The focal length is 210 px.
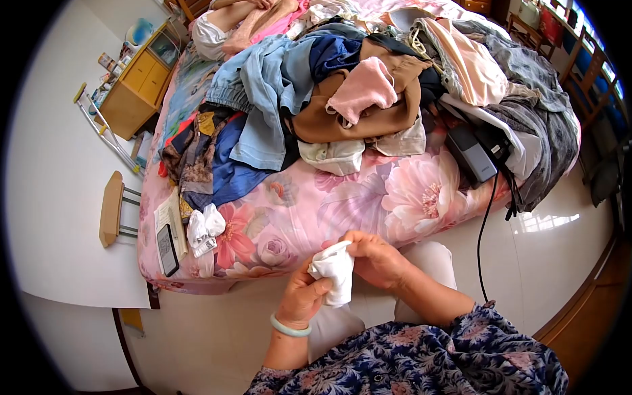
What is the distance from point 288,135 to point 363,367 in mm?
471

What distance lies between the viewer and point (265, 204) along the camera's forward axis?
46.4cm

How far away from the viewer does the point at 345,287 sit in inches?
11.14

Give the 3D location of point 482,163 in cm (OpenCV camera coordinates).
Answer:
(32.4, -6.4, 30.3)

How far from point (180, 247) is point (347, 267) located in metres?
0.486

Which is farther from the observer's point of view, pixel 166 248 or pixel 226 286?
pixel 226 286

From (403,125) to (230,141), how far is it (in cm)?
40.9

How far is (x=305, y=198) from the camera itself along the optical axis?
0.435m

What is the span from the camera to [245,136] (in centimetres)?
46.8

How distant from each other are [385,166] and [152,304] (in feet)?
6.249

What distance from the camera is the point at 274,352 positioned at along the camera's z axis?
28.7cm

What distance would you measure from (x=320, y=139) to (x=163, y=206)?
23.89 inches

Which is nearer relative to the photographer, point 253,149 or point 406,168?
point 406,168

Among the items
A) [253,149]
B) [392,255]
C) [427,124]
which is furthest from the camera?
[253,149]

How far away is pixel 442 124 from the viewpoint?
0.383 metres

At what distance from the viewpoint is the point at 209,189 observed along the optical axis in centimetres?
48.0

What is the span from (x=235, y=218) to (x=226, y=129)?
0.778ft

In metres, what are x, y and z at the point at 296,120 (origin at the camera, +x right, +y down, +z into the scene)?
(-0.044, -0.172, 0.444)

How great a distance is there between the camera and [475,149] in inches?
12.37

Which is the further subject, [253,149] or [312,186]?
[253,149]

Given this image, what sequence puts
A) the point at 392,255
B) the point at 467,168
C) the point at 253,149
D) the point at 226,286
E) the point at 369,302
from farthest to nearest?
the point at 226,286 > the point at 369,302 > the point at 253,149 > the point at 467,168 > the point at 392,255

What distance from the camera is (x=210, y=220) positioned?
0.457 m

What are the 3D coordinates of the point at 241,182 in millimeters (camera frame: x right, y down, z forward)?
(-185, -36, 490)
